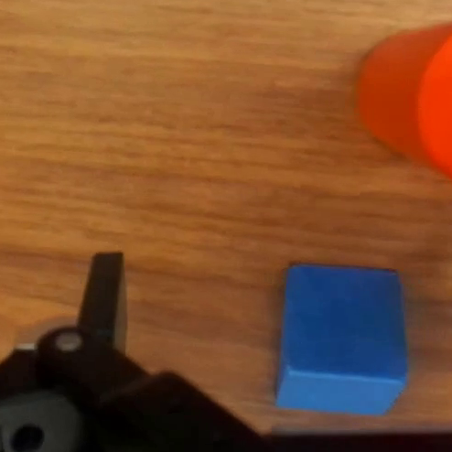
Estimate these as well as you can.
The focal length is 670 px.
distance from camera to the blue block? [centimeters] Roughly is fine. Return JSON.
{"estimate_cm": 16}
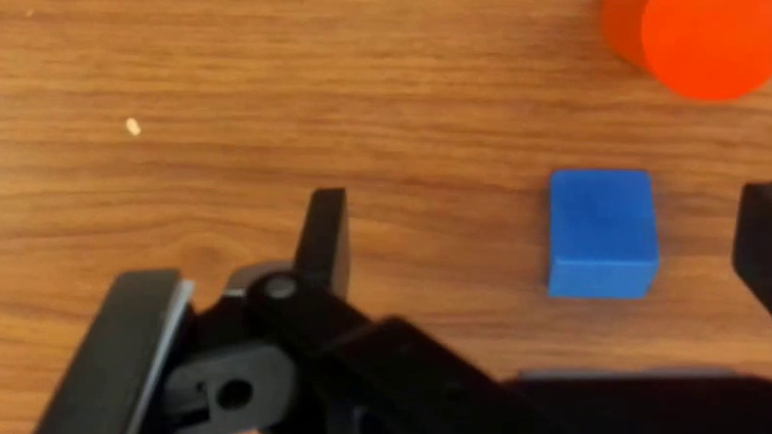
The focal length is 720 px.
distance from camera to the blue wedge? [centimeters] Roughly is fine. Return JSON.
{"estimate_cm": 21}
